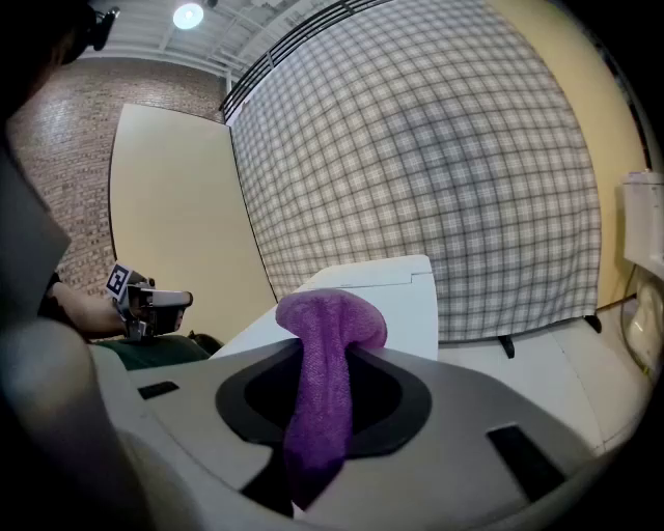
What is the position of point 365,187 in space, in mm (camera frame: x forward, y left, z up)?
(591, -135, 316)

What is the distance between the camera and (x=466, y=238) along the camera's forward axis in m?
0.462

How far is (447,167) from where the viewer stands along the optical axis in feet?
1.383

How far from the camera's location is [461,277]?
0.507 meters

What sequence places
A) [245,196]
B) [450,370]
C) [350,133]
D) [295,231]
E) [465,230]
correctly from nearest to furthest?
[450,370] → [465,230] → [350,133] → [295,231] → [245,196]

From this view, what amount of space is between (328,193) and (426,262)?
51.8 cm

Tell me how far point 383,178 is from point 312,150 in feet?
1.239

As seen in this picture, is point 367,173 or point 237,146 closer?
point 367,173

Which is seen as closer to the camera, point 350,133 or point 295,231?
point 350,133

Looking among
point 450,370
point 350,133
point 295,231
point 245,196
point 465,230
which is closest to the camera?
point 450,370

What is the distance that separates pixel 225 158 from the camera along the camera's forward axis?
93.1 cm

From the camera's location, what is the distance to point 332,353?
0.095 m

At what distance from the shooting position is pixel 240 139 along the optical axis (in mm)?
908

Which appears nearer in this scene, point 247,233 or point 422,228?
point 422,228

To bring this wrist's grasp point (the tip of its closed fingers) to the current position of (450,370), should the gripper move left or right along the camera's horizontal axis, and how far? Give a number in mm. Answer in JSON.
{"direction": "right", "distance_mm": 65}

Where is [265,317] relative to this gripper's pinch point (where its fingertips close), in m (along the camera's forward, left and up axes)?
(0.286, 0.176, -0.091)

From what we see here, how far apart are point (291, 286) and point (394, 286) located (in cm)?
83.8

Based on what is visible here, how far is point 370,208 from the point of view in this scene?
610mm

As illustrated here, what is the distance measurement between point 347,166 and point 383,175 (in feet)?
0.535

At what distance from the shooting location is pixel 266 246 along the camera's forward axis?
42.85 inches

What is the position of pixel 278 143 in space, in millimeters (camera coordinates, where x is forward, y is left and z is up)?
(738, 309, 696)

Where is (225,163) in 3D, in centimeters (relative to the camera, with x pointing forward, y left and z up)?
(93.3, 81.7, 77.7)

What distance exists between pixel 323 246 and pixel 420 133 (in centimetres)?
64.6

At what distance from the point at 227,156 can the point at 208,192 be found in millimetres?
382

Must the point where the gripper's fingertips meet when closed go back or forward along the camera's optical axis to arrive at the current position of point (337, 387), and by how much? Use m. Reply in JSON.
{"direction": "back", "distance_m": 0.020}

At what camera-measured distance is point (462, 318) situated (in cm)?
54.0

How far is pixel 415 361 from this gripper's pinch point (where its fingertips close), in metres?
0.063
